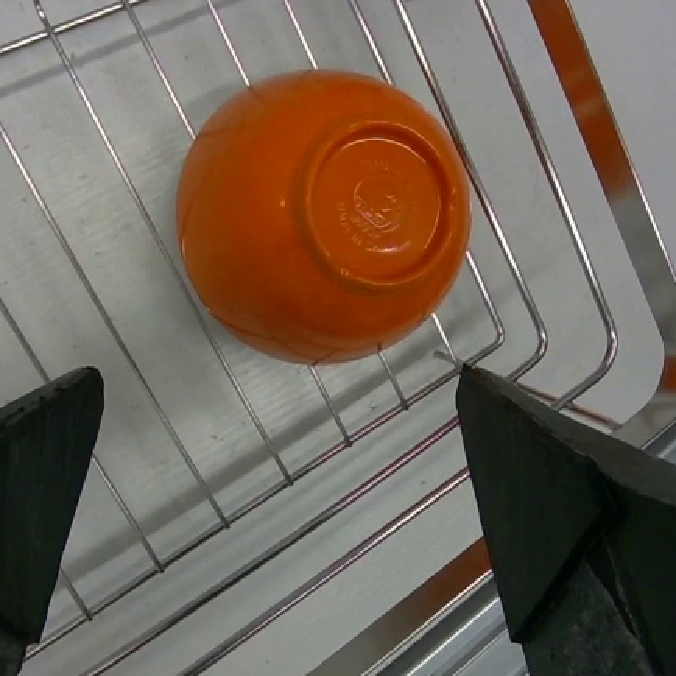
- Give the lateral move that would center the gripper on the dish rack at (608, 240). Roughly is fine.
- right by 0.17 m
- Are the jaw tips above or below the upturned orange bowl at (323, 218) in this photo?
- below
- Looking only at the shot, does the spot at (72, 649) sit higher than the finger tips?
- no
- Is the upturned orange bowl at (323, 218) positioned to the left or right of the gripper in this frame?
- right
